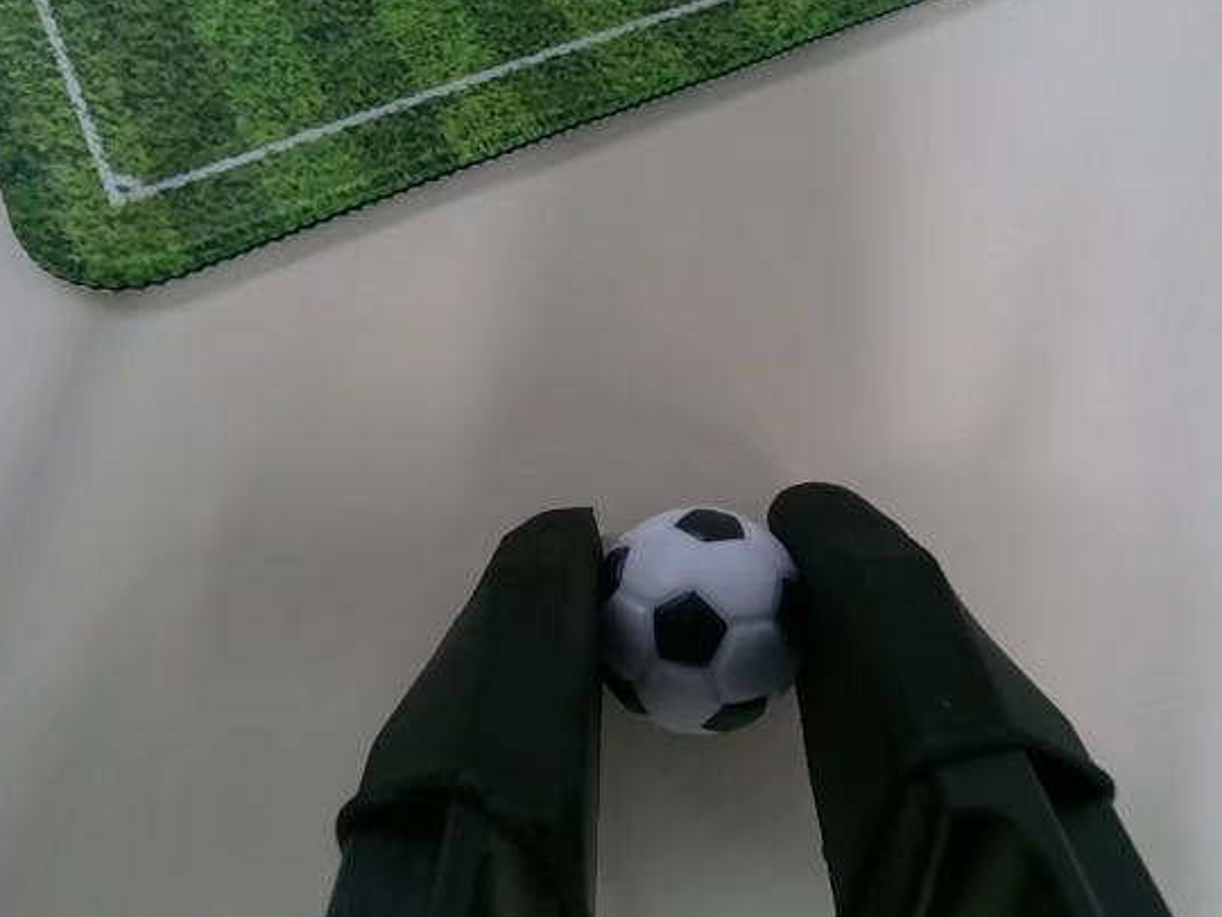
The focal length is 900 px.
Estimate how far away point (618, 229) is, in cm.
12.5
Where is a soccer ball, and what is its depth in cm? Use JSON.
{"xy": [700, 589], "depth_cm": 8.1}
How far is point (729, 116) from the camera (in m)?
0.133
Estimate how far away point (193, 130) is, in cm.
12.2
